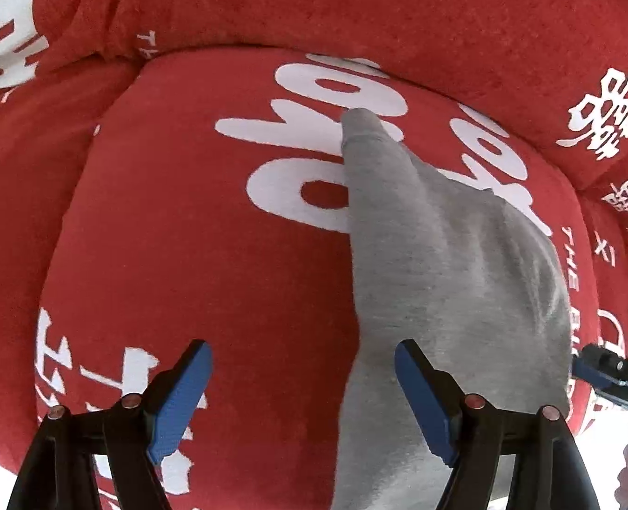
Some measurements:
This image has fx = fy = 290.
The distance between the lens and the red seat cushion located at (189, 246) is 0.189 m.
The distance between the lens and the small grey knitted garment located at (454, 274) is 0.167 m.
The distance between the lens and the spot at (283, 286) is 0.192 m.
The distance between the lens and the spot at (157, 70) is 0.248 m.
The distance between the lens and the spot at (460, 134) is 0.294 m.
